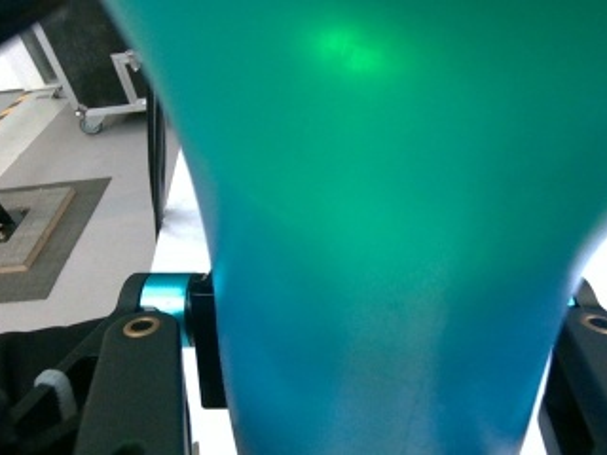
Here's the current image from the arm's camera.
**the depth at point (86, 71)?**
2.066 m

**the depth at point (238, 345)?**
0.069 m

**the depth at point (243, 344)?**
0.068 m

**the depth at point (135, 361)?**
0.064 m

